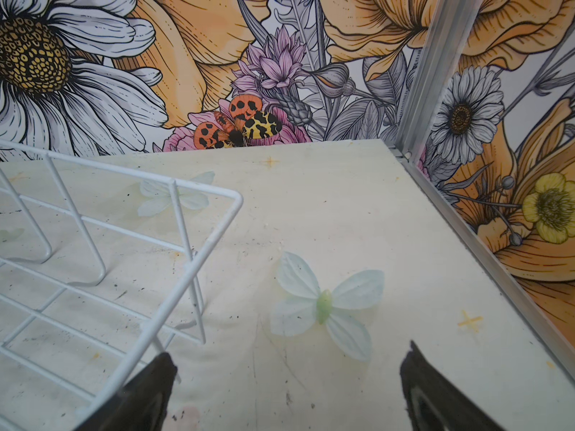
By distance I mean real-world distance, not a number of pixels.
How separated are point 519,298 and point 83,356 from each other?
0.43m

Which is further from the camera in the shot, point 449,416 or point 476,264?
point 476,264

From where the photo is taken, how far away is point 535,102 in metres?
0.26

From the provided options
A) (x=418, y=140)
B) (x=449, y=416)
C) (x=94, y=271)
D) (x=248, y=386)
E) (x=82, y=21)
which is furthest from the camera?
(x=418, y=140)

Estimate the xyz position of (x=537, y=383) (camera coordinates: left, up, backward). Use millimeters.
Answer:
(-182, -114, -170)

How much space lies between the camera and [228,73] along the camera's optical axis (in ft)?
1.22

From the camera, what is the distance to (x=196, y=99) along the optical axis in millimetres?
388

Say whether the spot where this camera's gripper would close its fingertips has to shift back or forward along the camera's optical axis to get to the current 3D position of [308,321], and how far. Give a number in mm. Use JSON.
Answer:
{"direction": "forward", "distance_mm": 111}

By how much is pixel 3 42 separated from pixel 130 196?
23.8cm

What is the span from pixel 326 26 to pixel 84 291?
0.41m

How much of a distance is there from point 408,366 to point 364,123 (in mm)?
427

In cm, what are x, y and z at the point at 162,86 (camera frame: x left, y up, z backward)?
(18.8, 17.9, -37.1)

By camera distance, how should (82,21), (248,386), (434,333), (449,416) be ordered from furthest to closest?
(82,21)
(434,333)
(248,386)
(449,416)

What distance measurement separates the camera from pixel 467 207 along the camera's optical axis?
351 mm

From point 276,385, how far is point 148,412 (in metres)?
0.12

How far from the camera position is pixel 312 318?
0.670 ft

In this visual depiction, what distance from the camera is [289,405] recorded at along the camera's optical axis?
0.526 ft

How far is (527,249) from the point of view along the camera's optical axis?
27.1cm

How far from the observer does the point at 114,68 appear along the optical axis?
1.149 feet

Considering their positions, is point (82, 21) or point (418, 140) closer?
point (82, 21)

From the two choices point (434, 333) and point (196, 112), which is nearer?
point (434, 333)

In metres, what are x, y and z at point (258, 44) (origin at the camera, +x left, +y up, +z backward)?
(0.041, 0.225, -0.354)

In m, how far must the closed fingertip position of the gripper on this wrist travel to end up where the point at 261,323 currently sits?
0.12

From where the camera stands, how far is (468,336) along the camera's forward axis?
193 millimetres

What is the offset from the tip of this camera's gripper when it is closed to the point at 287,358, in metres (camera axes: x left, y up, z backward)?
(-0.001, -0.049, -0.091)

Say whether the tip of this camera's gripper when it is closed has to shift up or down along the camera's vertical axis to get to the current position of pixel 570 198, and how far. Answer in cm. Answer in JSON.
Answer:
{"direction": "up", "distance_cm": 7.1}

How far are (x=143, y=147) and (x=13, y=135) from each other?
0.615 feet
